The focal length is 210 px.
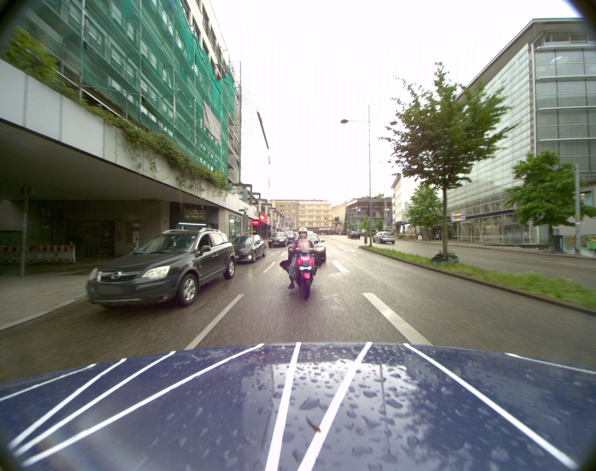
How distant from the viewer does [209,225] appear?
757 inches

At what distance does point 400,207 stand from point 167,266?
79.6m

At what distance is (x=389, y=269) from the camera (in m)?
8.68

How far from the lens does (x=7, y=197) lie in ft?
47.6

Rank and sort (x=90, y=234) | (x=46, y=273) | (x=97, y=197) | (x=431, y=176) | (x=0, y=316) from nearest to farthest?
(x=0, y=316), (x=431, y=176), (x=46, y=273), (x=97, y=197), (x=90, y=234)

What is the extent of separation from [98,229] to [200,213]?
7.30 metres

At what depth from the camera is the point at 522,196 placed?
15889 mm

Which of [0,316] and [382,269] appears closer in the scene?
[0,316]

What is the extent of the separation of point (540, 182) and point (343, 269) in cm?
1810

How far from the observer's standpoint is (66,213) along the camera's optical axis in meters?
15.8

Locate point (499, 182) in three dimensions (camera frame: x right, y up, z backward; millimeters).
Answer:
(26166, 7221, -27293)

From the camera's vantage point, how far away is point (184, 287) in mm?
4491

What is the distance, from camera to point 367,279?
7.00 m

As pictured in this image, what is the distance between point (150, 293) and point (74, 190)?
14609 millimetres

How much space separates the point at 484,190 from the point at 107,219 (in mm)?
44254

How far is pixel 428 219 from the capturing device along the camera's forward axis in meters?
31.0

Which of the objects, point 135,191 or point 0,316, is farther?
point 135,191

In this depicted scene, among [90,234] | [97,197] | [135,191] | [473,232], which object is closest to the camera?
[135,191]

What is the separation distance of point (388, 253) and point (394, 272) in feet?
16.9

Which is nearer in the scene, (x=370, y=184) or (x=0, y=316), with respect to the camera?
(x=0, y=316)

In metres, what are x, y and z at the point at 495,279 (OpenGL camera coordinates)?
(5.29, -1.12, -5.63)

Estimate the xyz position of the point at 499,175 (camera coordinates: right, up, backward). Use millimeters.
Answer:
(26631, 8314, -27808)

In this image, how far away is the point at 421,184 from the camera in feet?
28.6
